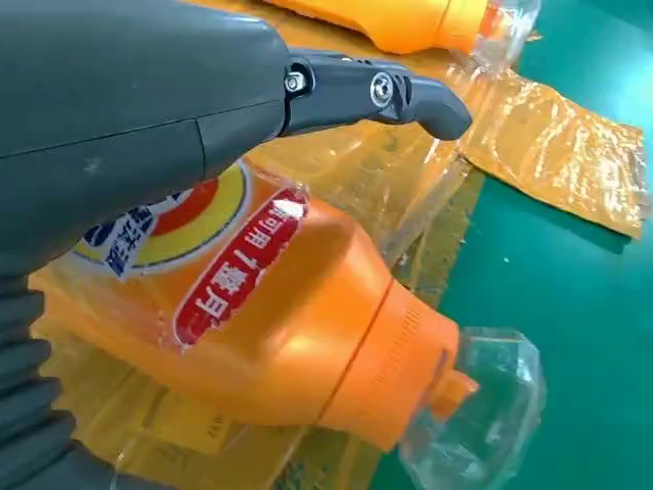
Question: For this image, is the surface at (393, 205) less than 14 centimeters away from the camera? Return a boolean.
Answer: False

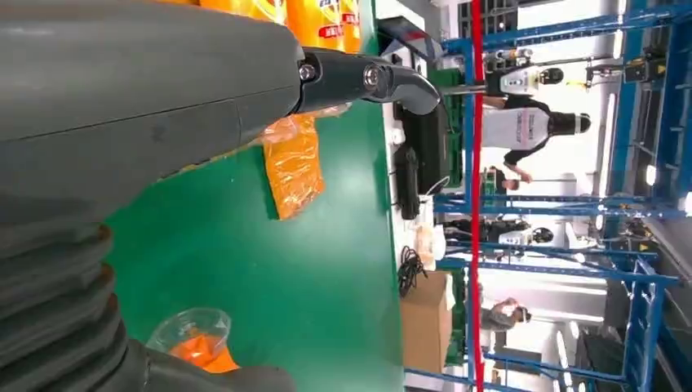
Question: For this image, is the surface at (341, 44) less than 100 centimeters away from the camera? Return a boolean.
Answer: True

